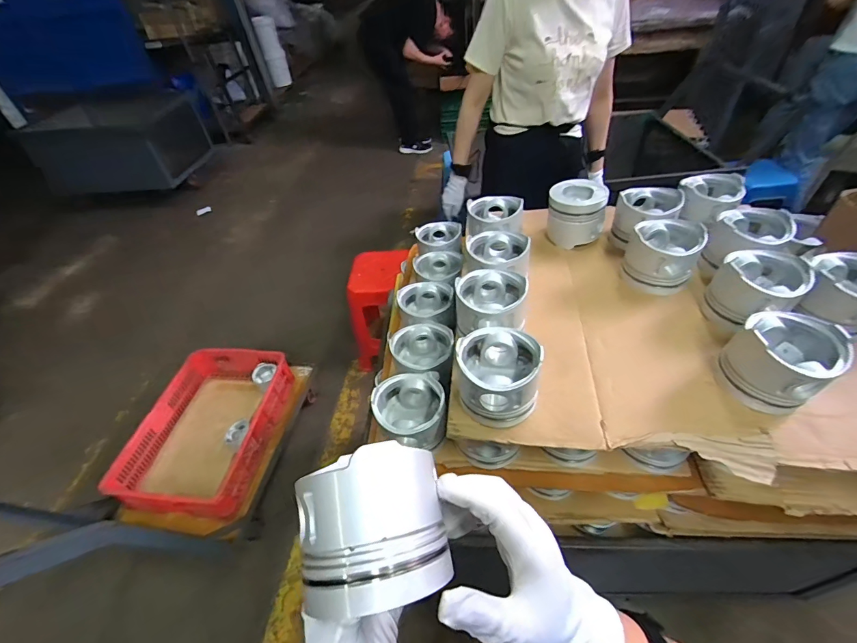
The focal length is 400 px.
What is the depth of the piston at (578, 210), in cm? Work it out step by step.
Endpoints: (577, 178), (577, 247)
Actual size ≈ 13.1 cm
Size in pixels = 247 − 178 = 69 px
Distance from the camera = focal length × actual size / size in pixels = 400 × 13.1 / 69 = 75.9 cm
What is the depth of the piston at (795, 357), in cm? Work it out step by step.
Endpoints: (716, 360), (853, 360)
Actual size ≈ 17.4 cm
Size in pixels = 853 − 716 = 137 px
Distance from the camera = focal length × actual size / size in pixels = 400 × 17.4 / 137 = 50.8 cm
